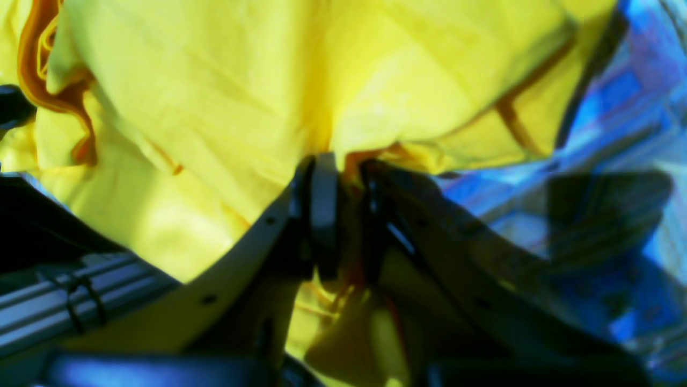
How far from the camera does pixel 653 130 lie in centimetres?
7.9

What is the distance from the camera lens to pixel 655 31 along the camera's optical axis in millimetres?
75

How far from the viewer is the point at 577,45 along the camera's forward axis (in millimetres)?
83

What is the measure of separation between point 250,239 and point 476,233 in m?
0.077

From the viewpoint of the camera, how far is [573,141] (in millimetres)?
89

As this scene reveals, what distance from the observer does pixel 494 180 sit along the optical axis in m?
0.097

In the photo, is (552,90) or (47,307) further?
(47,307)

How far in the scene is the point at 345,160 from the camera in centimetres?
10.8

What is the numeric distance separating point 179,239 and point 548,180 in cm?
18.0

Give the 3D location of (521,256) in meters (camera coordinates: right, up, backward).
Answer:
(0.061, -0.021, -0.101)

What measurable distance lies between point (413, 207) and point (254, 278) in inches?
1.92

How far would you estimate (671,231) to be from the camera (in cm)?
8.1

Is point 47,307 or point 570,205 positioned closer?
point 570,205

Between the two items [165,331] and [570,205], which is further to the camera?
[570,205]

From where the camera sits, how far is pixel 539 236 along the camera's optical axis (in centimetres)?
9.7

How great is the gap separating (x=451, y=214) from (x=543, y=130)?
0.037 m

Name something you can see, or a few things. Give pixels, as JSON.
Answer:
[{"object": "T-shirt", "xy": [214, 80]}]

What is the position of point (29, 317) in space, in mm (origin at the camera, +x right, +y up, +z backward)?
(-223, -87, -204)
